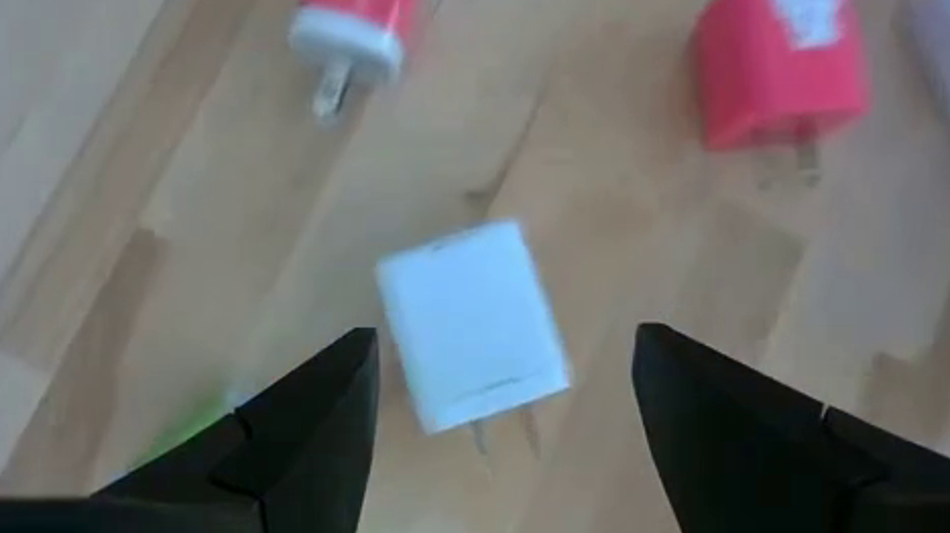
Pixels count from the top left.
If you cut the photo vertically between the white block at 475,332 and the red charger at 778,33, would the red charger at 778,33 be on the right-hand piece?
yes
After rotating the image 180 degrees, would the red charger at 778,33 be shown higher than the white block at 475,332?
no
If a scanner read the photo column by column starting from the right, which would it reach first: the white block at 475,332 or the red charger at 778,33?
the red charger
